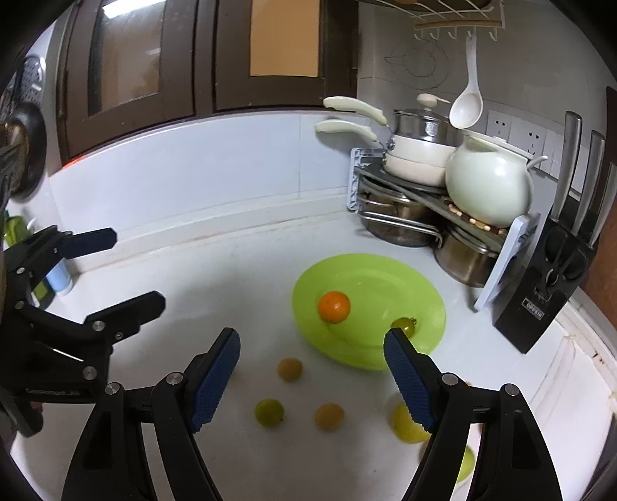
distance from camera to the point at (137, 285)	34.8 centimetres
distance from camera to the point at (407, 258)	43.7 centimetres
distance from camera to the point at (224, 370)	9.0 centimetres
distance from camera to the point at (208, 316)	30.8 centimetres
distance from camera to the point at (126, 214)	38.3 centimetres
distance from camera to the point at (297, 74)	43.2 centimetres
